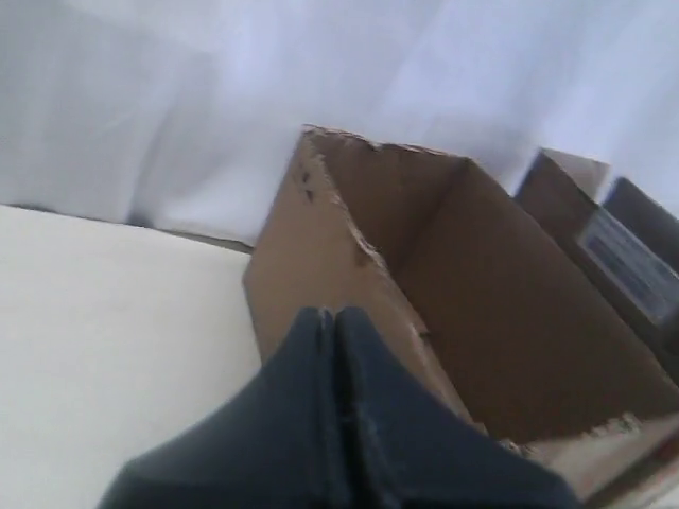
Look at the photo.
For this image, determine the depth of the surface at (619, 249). 0.443 metres
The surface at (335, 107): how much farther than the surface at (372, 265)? 0.197 metres
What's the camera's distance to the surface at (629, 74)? 0.623 metres
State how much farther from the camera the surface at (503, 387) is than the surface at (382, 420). 0.441 metres
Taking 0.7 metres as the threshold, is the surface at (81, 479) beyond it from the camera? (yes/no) No
